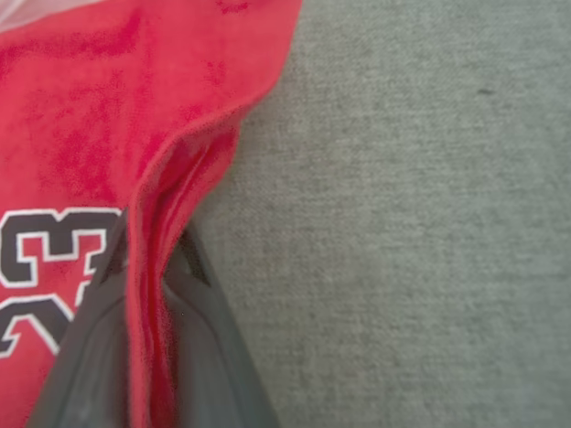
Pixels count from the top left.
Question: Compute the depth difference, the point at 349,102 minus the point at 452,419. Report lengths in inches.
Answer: 0.8in

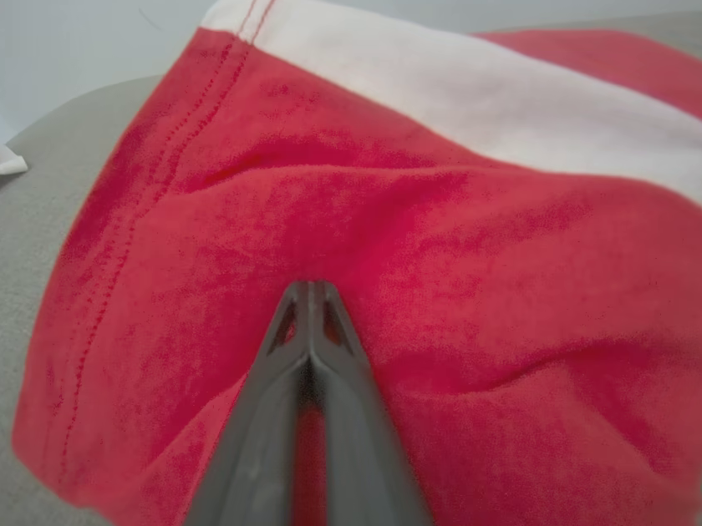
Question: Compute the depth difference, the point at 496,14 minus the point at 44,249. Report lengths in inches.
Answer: 7.9in

